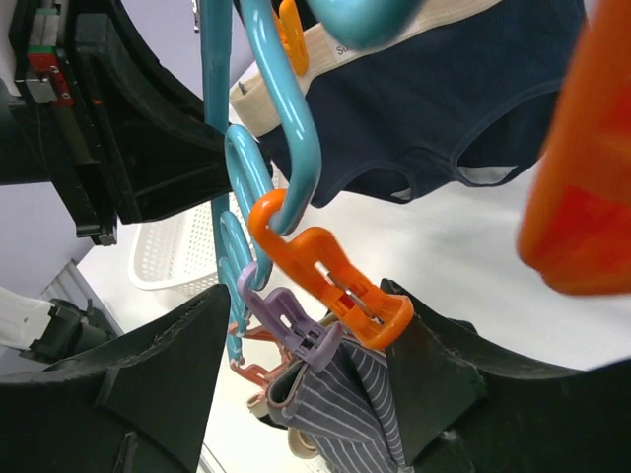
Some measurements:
- distance camera the spot at pixel column 245, row 144
I need it in cm. No need to be exact. Just the number.
= 14
- Would you say the spot at pixel column 234, row 374 or the spot at pixel column 487, row 372 is farther from the camera?
= spot at pixel column 234, row 374
- What's the front-to-back distance from the spot at pixel column 151, row 55 to the spot at pixel column 428, row 242, relative to the camera? I need it in cm. No need to be exact. Just the number.
= 32
- How far does the camera sit from the spot at pixel column 439, row 354? I need it in cm. No need to be exact. Just the number.
= 8
- the depth at the spot at pixel column 444, row 284? I need it in cm. No need to be exact. Just the number.
= 46
